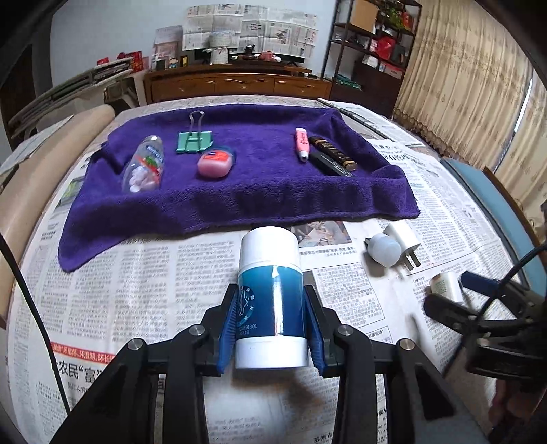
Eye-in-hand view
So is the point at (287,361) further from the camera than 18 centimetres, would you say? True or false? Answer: false
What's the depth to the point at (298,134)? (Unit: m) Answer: approx. 0.261 metres
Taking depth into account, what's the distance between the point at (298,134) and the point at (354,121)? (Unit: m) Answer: approx. 0.254 metres
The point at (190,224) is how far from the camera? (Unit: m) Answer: approx. 0.150 metres
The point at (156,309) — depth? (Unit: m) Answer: approx. 0.118 metres
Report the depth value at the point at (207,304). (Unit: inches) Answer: approx. 5.0 inches
